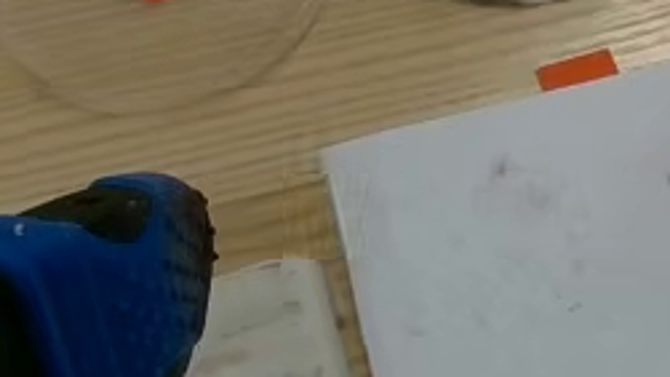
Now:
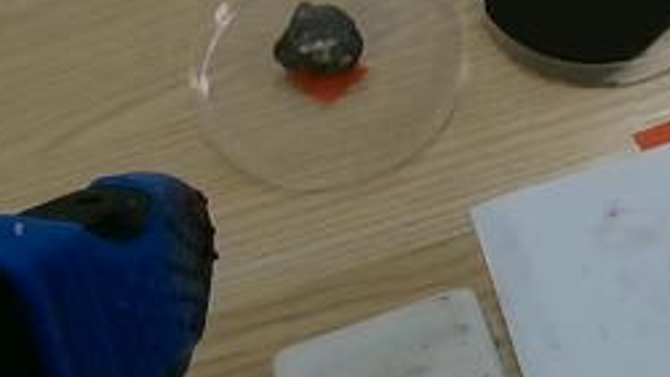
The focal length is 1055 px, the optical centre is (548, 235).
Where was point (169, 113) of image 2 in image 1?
out of view
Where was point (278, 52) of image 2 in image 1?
out of view
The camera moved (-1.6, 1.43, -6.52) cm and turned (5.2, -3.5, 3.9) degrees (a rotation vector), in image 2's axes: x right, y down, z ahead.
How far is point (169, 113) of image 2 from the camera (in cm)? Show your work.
In image 1: out of view, so can't triangulate
Depth ~ 35.7 cm
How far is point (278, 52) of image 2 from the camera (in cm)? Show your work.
In image 1: out of view, so can't triangulate
Depth ~ 35.1 cm
